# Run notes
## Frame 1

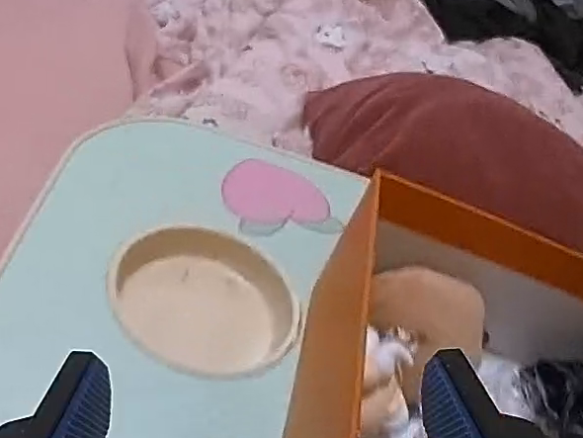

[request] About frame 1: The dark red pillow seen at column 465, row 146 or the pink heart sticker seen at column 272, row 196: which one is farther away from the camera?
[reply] dark red pillow
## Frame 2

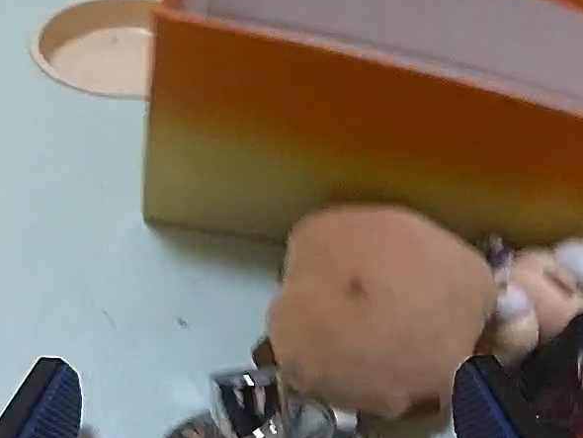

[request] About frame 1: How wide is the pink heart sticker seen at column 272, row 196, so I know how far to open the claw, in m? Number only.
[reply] 0.060
